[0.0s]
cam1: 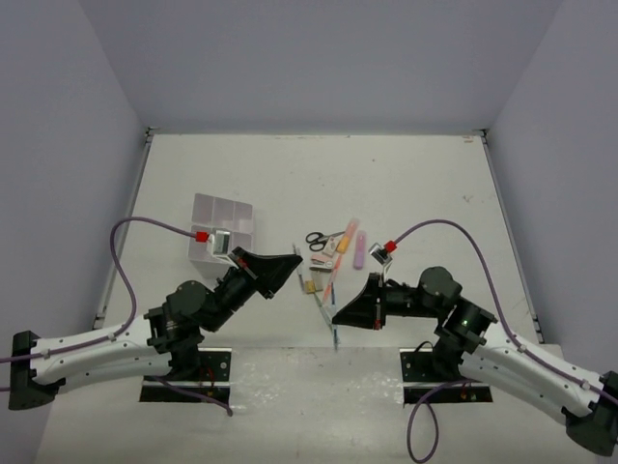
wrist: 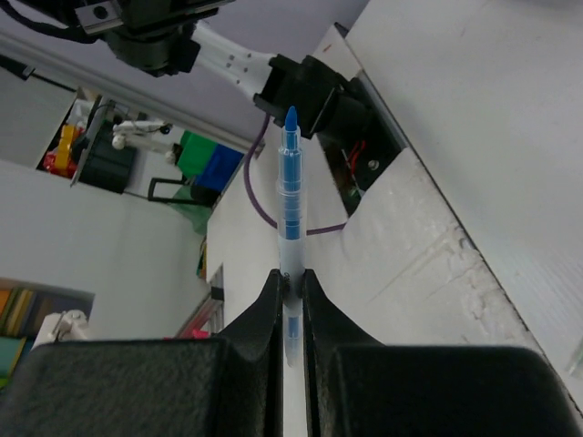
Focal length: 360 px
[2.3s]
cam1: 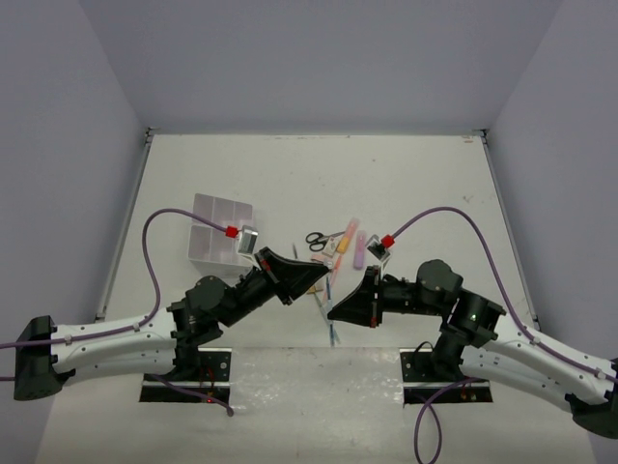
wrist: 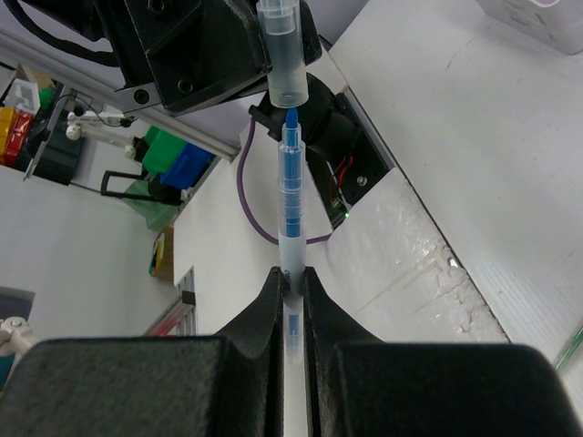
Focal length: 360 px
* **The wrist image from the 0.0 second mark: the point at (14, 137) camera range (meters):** 2.79
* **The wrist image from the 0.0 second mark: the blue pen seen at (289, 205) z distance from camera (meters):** 0.12
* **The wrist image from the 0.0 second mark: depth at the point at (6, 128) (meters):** 2.80
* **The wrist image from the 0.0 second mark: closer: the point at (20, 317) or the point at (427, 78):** point at (427, 78)
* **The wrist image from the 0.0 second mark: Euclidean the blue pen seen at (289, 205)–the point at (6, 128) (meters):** 3.62
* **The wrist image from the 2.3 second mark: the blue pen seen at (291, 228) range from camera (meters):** 0.12
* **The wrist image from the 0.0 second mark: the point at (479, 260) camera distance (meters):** 0.30
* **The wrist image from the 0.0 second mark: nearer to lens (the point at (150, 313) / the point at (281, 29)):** point at (281, 29)
